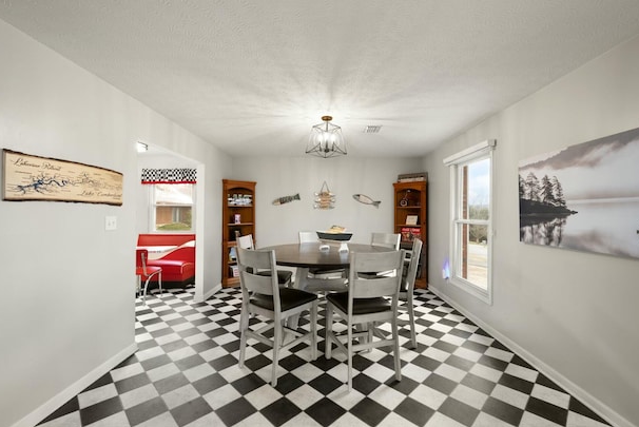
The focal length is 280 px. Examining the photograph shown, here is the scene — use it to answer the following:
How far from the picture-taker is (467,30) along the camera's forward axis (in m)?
1.59

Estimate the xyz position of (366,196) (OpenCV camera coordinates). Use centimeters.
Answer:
(89, -32, 526)

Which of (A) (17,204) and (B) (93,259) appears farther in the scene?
(B) (93,259)

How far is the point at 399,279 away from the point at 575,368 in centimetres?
138

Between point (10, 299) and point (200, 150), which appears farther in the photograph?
point (200, 150)

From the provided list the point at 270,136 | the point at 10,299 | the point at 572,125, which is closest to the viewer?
the point at 10,299

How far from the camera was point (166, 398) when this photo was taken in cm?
194

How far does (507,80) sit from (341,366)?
267 cm

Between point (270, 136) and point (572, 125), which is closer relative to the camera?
point (572, 125)

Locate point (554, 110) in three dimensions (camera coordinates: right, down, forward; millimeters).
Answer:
(1850, -814, 2184)

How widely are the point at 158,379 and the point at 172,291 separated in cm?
271

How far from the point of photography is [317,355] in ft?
8.16

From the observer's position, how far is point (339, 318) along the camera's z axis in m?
3.35

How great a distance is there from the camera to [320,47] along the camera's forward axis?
1.80m

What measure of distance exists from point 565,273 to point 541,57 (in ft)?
5.12

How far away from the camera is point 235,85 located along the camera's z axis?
7.74ft

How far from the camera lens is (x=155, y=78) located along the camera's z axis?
2271 mm

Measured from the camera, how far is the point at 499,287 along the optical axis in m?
2.86

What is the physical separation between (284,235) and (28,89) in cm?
391

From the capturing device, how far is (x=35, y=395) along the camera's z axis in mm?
1749

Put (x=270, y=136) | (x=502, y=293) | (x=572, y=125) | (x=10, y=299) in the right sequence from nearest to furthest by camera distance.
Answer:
1. (x=10, y=299)
2. (x=572, y=125)
3. (x=502, y=293)
4. (x=270, y=136)

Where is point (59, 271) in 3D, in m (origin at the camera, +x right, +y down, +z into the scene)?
(-1.76, 0.39, 1.94)

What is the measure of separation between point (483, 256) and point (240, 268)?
9.64 ft
